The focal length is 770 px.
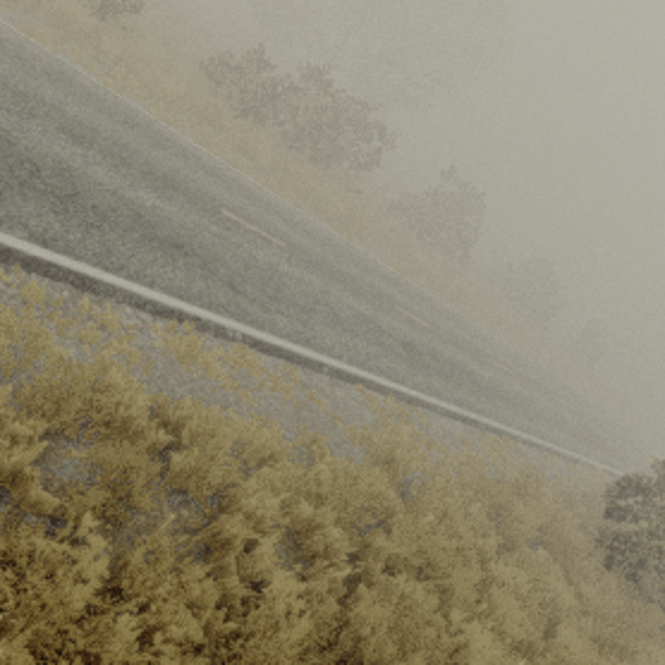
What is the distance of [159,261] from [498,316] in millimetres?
25141

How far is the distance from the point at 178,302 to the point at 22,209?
1882 mm

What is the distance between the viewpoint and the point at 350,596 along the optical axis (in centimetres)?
727

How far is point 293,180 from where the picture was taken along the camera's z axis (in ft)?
74.5

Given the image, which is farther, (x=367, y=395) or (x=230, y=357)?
(x=367, y=395)

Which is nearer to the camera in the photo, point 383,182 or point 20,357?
point 20,357

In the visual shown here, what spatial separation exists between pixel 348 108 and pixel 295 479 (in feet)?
74.6

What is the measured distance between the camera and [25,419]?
5582 millimetres

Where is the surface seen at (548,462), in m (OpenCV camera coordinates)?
(5.40, 3.27, 18.37)

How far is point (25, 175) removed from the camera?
916 centimetres

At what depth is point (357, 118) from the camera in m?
29.1

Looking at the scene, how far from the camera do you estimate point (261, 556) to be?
6522mm

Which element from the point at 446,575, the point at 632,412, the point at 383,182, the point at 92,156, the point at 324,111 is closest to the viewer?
the point at 446,575

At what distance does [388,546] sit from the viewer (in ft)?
25.2

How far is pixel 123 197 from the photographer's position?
10846 millimetres

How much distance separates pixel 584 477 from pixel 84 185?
1579cm

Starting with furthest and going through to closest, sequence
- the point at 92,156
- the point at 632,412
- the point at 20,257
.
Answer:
the point at 632,412
the point at 92,156
the point at 20,257

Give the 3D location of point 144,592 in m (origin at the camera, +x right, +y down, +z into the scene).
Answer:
(-1.27, 1.77, 5.04)

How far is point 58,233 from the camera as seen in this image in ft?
28.4

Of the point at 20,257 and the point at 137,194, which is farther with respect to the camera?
the point at 137,194

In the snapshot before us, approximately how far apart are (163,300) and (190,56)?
1764 cm
